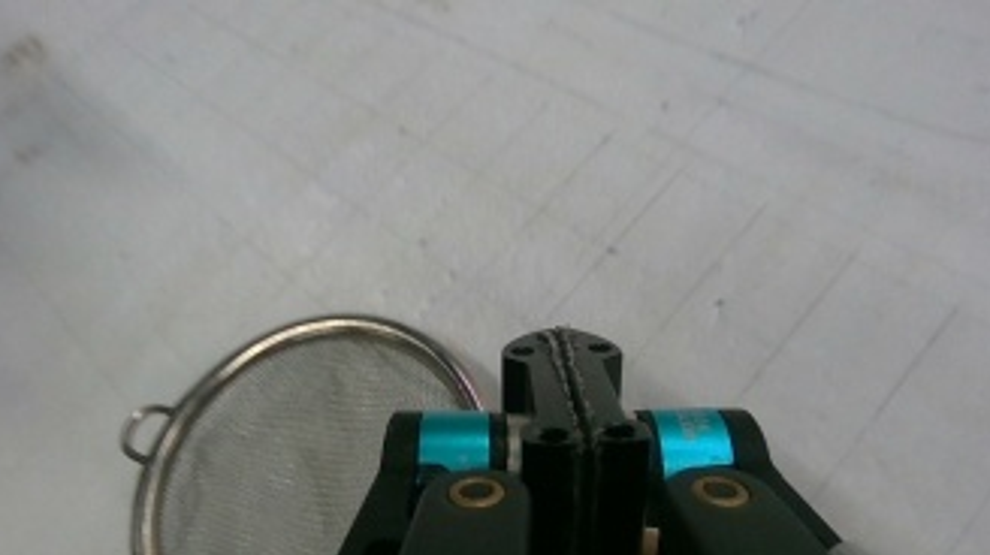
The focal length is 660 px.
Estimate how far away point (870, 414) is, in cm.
11.2
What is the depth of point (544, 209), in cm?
14.7
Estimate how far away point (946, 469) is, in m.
0.11
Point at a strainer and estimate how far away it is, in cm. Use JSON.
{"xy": [261, 459], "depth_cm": 13.4}
